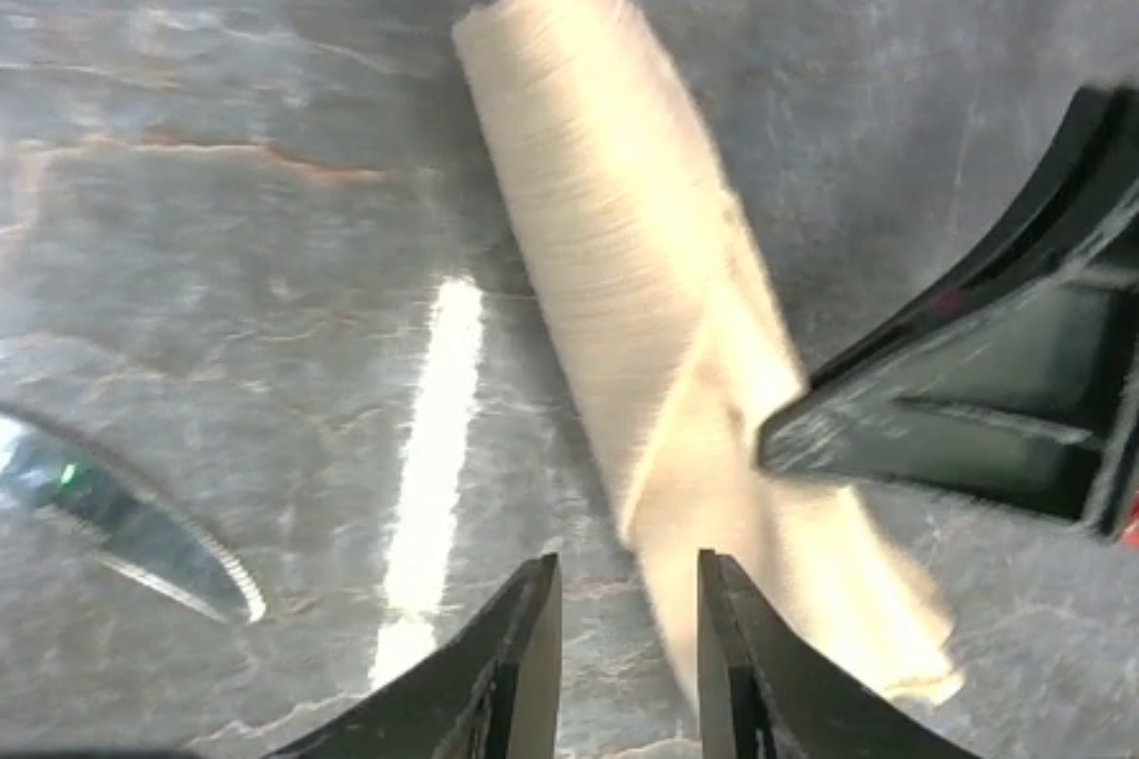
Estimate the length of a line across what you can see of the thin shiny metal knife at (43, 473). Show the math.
True span ~ 1.9 cm
Endpoints: (26, 510), (60, 439)
Apparent span = sqrt((60 - 26)**2 + (510 - 439)**2) = 79 px
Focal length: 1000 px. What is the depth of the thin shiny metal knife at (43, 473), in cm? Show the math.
Depth = focal length * true span / apparent span = 1000 * 1.9 / 79 = 24.1 cm
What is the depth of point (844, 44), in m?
0.31
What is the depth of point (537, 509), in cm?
30.2
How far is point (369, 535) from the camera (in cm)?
28.2
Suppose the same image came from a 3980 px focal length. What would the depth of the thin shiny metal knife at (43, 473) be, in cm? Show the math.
Depth = focal length * true span / apparent span = 3980 * 1.9 / 79 = 95.7 cm
